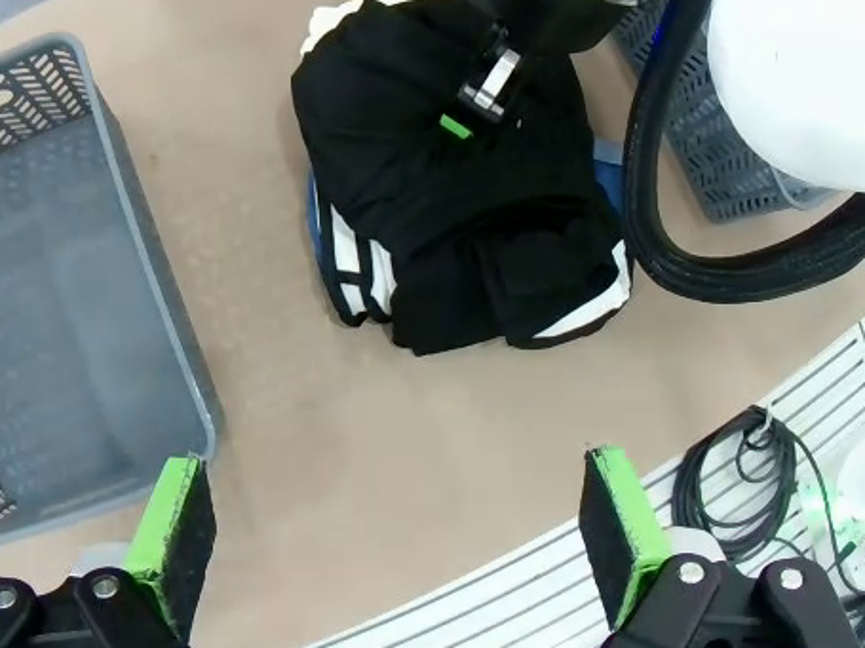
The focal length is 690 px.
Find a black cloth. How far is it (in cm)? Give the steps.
Position in the image: (493, 221)
Edge pixels: (409, 2), (506, 338)
Apparent size = √((506 - 409)² + (338 - 2)²) = 350 px
Actual size ≈ 24.5 cm
Depth = focal length × actual size / apparent size = 690 × 24.5 / 350 = 48.3 cm
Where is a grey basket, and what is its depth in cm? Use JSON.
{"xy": [37, 367], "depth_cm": 49.6}
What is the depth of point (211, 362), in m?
0.515
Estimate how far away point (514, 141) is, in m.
0.457
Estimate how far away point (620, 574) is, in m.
0.100
